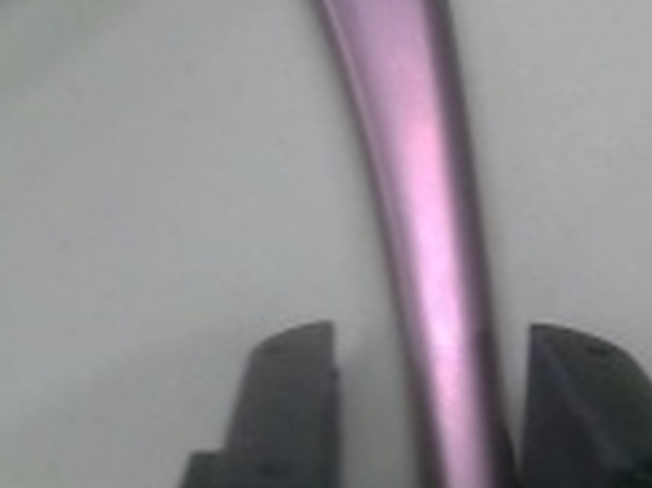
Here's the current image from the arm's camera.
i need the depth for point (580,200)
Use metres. 0.125 m
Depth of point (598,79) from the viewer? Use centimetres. 13.0 cm
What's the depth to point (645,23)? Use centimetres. 13.3 cm
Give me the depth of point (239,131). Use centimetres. 12.7 cm
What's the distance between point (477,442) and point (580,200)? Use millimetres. 44 mm
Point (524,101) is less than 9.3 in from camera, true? yep
